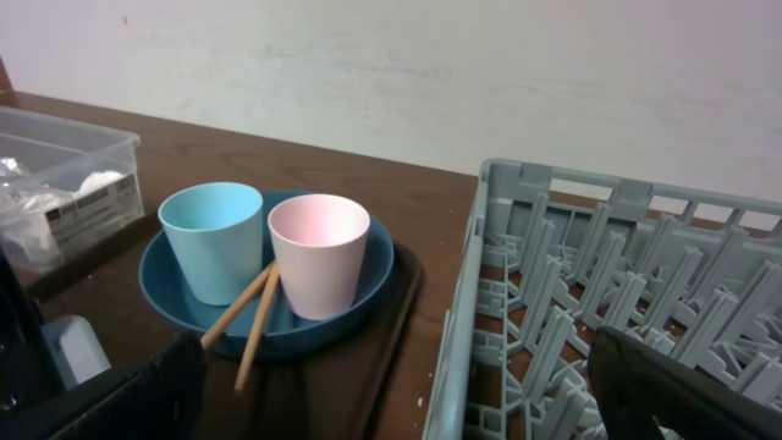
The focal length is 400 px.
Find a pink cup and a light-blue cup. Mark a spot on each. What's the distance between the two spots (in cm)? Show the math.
Pink cup: pixel (319, 221), depth ≈ 32.7 cm
Light-blue cup: pixel (210, 214), depth ≈ 33.2 cm
Difference in the image plane ≈ 9.3 cm
Depth difference = 33.2 − 32.7 = 0.5 cm
Distance = √(difference in the image plane² + depth difference²) = √(9.3² + 0.5²) = 9.3 cm
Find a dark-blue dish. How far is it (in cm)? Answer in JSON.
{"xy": [295, 335], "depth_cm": 26.5}
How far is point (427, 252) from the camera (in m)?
0.42
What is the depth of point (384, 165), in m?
0.61
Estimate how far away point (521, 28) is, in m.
0.49
